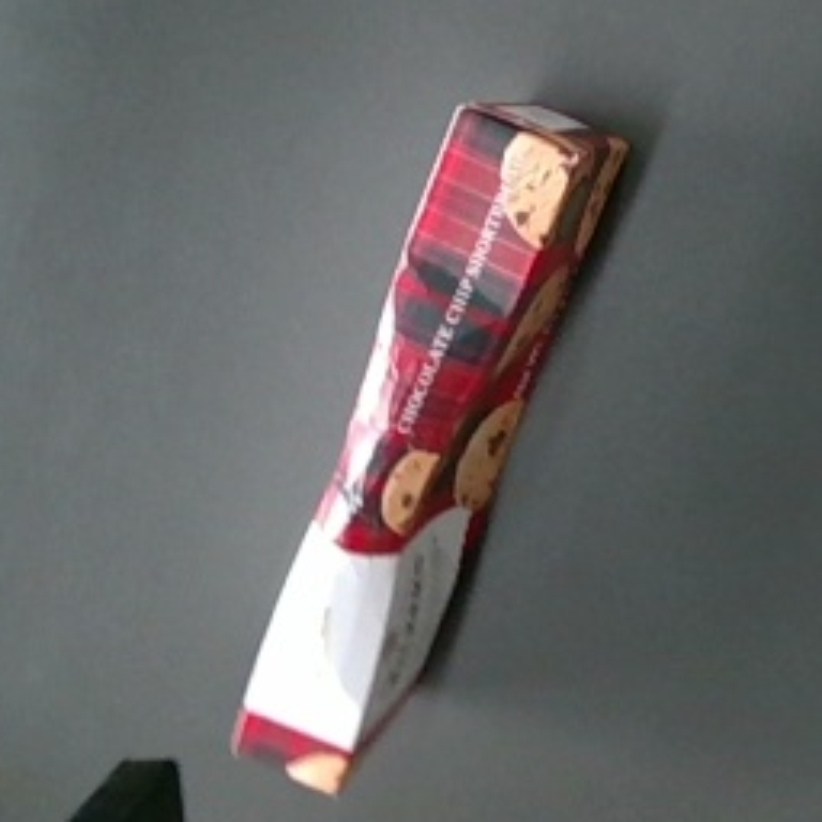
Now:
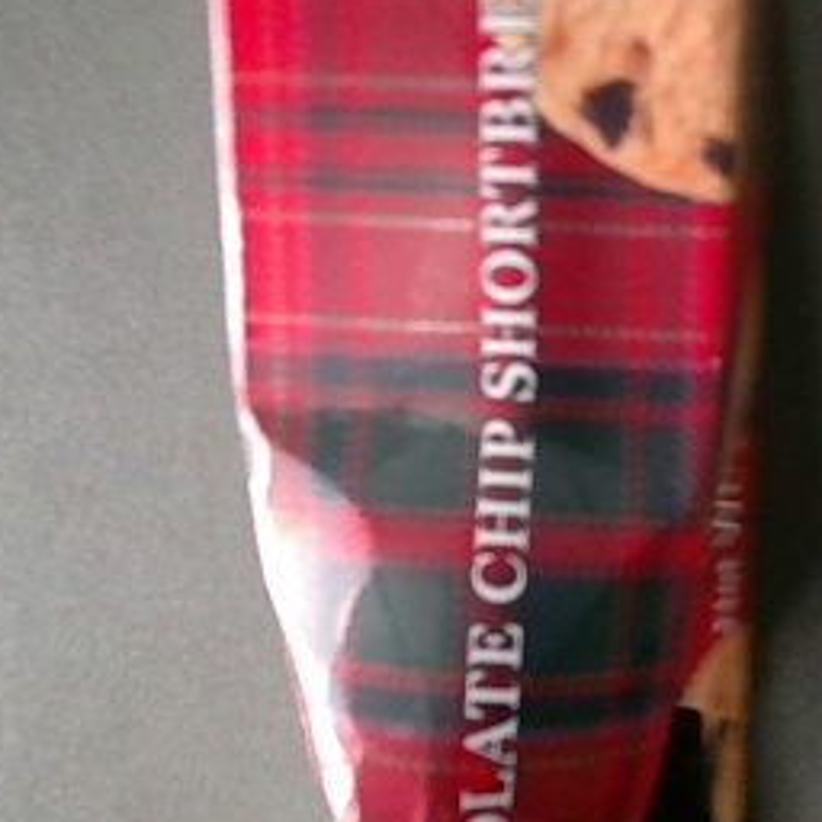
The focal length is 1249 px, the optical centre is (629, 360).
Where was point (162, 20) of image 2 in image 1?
[332, 81]
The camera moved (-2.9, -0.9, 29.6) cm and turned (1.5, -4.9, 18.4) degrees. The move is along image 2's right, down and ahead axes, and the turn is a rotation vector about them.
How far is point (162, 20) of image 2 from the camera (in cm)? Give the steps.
In image 1: (332, 81)
Lens distortion: small
Corrected for the turn = (332, 81) rotated by (-1.5, 4.9, -18.4) degrees = (377, 208)
Disparity in x = 377 - 162 = 215 px
Pixels from centre = 377 - 629 = -252 px
Depth = (focal length * move right - pixels from centre * move ahead) / disparity = (1249 * (-2.9) - (-252) * 29.6) / 215 = (-3622.1 - (-7459.2)) / 215 = 3837.1 / 215 = 17.8 cm
